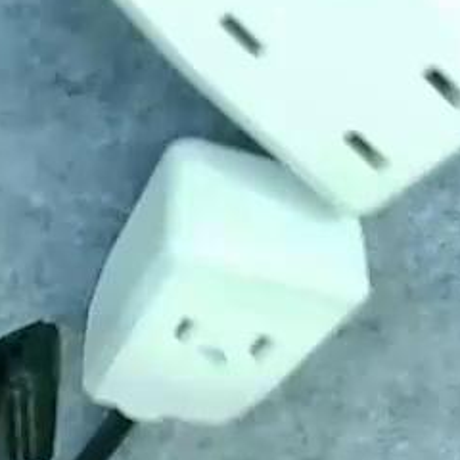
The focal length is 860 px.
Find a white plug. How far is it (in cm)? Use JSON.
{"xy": [230, 273], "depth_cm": 12.5}
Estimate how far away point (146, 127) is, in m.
0.141
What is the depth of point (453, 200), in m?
0.154
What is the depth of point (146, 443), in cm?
18.6
